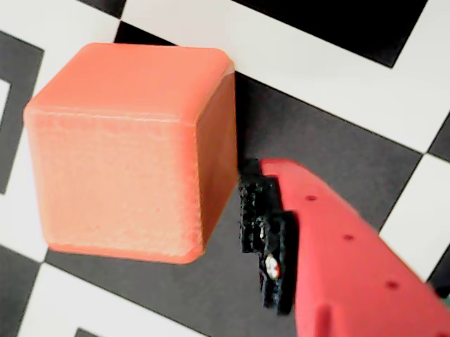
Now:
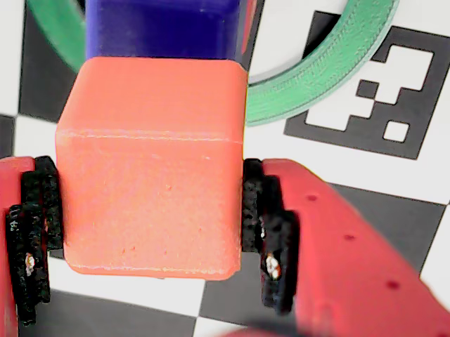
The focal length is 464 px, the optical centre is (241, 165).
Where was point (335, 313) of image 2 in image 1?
on the gripper
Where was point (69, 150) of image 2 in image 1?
moved
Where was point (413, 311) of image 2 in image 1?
on the gripper
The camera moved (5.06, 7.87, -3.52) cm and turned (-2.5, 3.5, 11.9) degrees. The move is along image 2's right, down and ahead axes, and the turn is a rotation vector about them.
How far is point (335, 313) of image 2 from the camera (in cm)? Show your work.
In image 1: it moves with the camera, so can't triangulate
Depth by eye ≈ 7.4 cm
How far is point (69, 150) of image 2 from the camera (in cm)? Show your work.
In image 1: it moved, so can't triangulate
Depth by eye ≈ 11.1 cm
